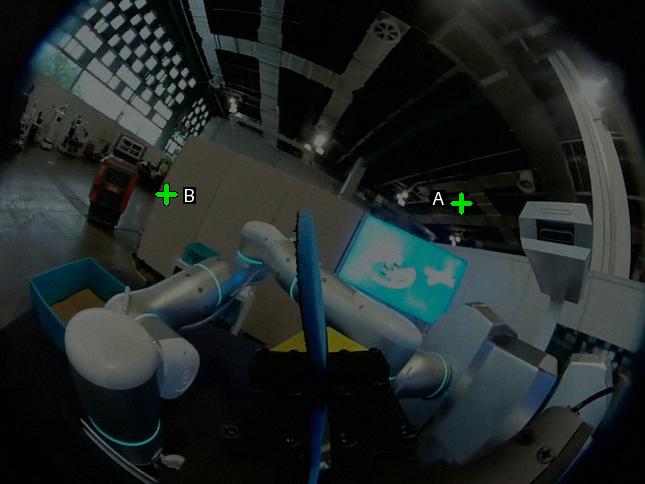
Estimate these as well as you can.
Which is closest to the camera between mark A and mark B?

Mark B.

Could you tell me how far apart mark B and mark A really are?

7.71 m.

